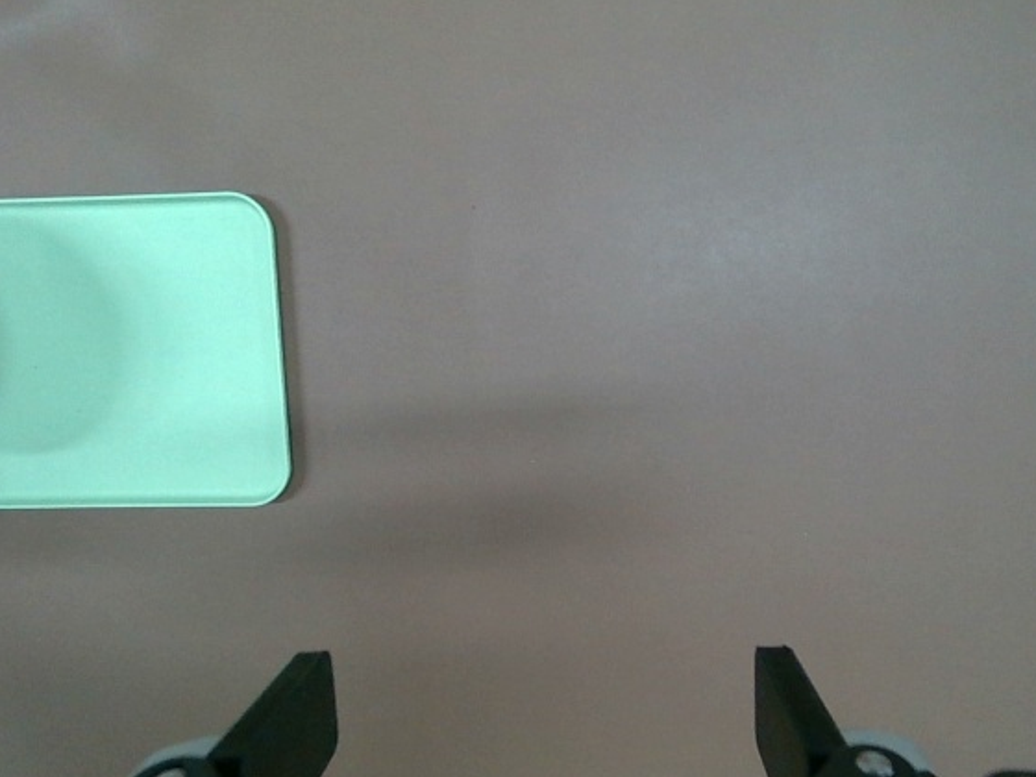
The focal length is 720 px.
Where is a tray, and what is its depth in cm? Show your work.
Location: (141, 357)
Edge pixels: (140, 197), (143, 506)
Span in pixels = √((143 − 140)² + (506 − 197)²) = 309 px
Physical span ≈ 26.8 cm
Depth = focal length × physical span / span in pixels = 720 × 26.8 / 309 = 62.4 cm
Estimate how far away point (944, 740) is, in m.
0.624
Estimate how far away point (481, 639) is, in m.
0.634
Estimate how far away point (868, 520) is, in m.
0.603
